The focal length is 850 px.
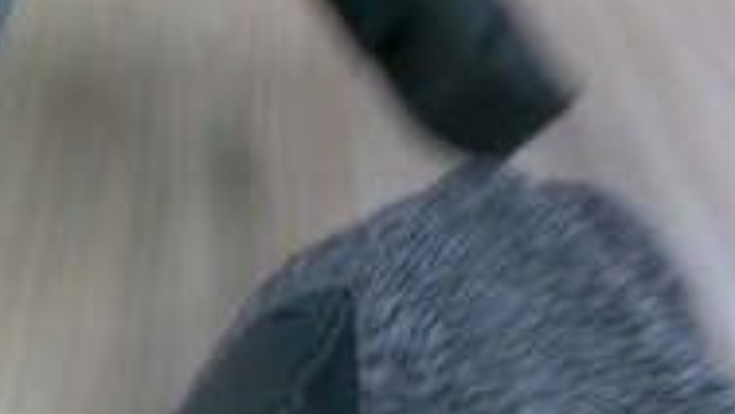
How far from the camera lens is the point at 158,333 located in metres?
0.206

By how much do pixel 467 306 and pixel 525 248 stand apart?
0.068 ft

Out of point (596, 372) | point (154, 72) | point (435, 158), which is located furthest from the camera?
point (154, 72)

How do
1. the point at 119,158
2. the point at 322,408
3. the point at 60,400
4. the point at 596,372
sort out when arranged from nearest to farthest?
the point at 322,408 < the point at 596,372 < the point at 60,400 < the point at 119,158

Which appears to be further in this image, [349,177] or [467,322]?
[349,177]

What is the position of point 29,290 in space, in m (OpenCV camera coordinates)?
(-0.082, 0.022, 0.225)

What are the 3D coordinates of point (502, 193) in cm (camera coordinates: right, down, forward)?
(3.3, -0.3, 20.7)

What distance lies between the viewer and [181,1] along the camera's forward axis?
1.018ft

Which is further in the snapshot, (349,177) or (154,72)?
(154,72)

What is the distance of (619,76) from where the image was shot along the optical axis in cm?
23.7

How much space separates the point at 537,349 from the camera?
0.572 feet

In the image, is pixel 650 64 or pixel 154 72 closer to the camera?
pixel 650 64

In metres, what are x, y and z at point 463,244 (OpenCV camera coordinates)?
(0.023, 0.009, 0.198)

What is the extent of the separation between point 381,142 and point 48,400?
0.103 meters

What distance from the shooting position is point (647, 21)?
253 millimetres

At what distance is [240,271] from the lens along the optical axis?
21.4cm

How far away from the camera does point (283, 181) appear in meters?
0.234

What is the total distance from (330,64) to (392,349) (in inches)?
4.46

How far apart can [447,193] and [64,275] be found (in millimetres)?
98

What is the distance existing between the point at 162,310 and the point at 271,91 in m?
0.081

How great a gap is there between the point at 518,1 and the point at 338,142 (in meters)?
0.080

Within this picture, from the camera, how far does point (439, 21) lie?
0.090m

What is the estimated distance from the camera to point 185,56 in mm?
285
